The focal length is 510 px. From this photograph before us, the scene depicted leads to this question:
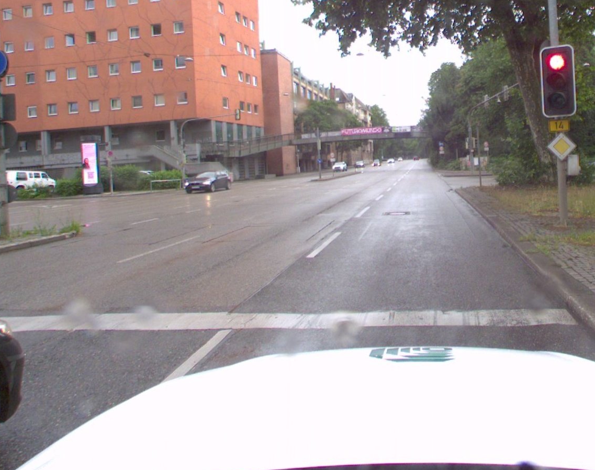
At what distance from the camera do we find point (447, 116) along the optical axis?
60.2 metres

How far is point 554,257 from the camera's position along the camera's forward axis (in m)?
6.50

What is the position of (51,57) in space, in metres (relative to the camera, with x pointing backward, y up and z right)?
(-64.22, 20.77, -27.97)

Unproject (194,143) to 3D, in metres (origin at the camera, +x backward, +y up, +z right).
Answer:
(-62.56, 10.83, -11.57)

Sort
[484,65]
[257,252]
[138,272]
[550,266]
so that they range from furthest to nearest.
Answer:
[484,65]
[257,252]
[138,272]
[550,266]

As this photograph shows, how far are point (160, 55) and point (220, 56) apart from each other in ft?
23.4

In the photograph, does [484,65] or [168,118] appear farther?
[168,118]

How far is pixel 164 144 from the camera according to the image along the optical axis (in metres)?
63.9

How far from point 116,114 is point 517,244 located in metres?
60.8

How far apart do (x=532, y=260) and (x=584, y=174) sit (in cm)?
1553

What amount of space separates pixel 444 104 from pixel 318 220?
53.3 meters

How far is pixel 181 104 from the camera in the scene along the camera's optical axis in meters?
59.0

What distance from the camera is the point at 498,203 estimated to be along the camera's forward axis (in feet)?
43.6

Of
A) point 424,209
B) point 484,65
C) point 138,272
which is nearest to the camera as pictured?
point 138,272

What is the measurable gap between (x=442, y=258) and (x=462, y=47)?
15608 mm

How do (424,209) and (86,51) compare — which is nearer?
(424,209)

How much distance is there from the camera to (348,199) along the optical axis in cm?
2053

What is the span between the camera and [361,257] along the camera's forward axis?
26.5 ft

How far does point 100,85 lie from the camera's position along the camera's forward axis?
2457 inches

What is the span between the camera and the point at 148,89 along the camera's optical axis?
198 ft

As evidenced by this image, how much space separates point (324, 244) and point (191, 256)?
224 centimetres

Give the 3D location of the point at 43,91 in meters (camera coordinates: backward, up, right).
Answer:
(-65.27, 16.97, -29.01)

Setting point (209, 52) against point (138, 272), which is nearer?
point (138, 272)
